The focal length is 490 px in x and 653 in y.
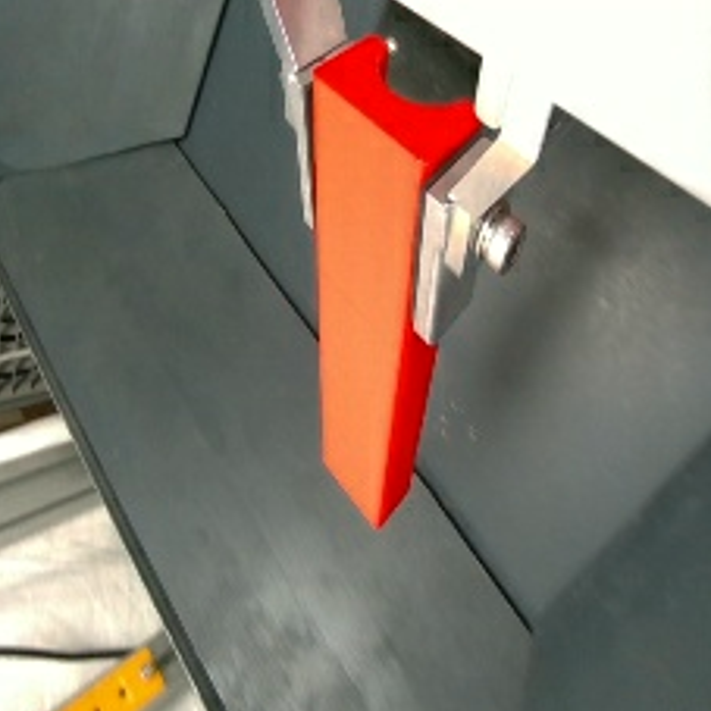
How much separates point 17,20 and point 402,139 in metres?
0.543

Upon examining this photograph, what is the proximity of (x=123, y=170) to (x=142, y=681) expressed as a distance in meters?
0.385

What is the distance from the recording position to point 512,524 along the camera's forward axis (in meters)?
0.379

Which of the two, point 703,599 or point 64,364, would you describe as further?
point 64,364

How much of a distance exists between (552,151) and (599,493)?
0.182 metres

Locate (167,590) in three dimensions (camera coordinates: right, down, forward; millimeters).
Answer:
(-151, 141, 393)

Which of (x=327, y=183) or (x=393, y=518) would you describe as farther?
(x=393, y=518)

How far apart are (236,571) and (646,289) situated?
1.108 ft

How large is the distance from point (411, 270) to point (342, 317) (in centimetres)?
4.2

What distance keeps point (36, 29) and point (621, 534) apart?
0.621 meters

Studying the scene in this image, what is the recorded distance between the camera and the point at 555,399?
35.1 centimetres

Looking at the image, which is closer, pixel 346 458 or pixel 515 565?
pixel 346 458

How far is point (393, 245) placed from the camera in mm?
127

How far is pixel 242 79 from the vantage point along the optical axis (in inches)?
19.08

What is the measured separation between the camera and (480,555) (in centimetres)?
39.7

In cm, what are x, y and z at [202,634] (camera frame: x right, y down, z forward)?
(-11.9, 16.3, 38.1)

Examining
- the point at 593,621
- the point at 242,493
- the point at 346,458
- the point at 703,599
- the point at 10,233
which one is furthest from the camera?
the point at 10,233

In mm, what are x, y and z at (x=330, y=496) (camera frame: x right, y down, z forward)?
(-21, 88, 409)

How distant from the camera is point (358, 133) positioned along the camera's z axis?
0.393ft

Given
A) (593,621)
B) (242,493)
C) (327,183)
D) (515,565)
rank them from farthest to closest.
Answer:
(242,493) → (515,565) → (593,621) → (327,183)

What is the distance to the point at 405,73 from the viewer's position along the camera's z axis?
38.0cm

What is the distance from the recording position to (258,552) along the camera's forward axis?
0.398 m

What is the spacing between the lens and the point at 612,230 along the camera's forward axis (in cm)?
31.9
